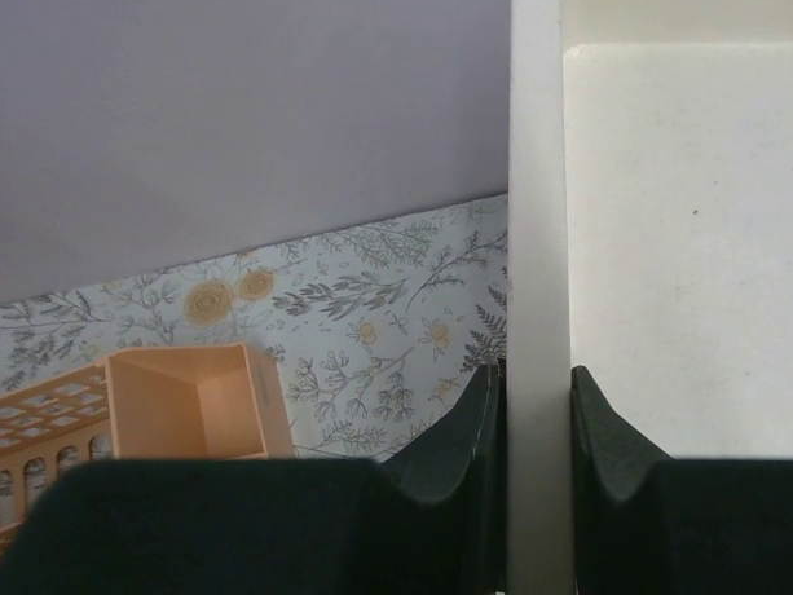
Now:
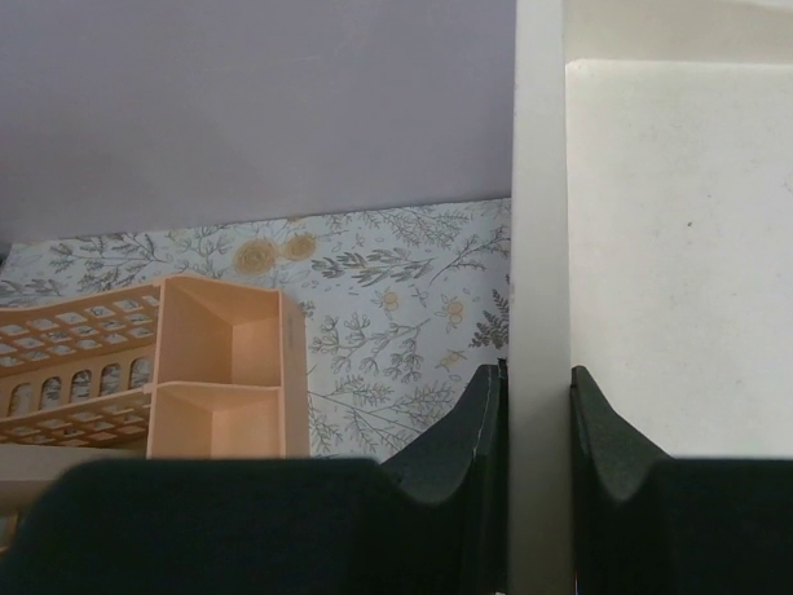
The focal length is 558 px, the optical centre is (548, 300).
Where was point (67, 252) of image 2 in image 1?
out of view
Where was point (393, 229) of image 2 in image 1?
[357, 251]
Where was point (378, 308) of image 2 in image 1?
[355, 342]
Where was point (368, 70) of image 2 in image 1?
[301, 89]
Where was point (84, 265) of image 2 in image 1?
[12, 337]
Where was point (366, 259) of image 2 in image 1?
[333, 288]
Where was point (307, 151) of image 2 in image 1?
[246, 184]
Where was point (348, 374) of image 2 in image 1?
[335, 420]
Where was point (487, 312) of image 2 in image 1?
[474, 331]
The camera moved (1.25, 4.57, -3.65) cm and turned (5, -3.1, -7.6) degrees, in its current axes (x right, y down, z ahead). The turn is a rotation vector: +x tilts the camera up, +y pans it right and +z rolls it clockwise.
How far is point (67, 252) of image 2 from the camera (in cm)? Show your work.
In image 1: out of view, so can't triangulate
Depth by eye ~ 51.3 cm
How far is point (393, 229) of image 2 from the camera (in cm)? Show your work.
In image 1: (357, 251)
Lens distortion: small
Corrected for the turn = (357, 251) rotated by (-5, 3.1, 7.6) degrees = (396, 278)
Shift in y = 278 - 229 = 49 px
Pixels from centre = 278 - 300 = -22 px
Depth = (focal length * move down - pixels from centre * move ahead) / shift = (558 * 4.57 - (-22) * (-3.65)) / 49 = (2550.06 - 80.3) / 49 = 2469.76 / 49 = 50.4 cm
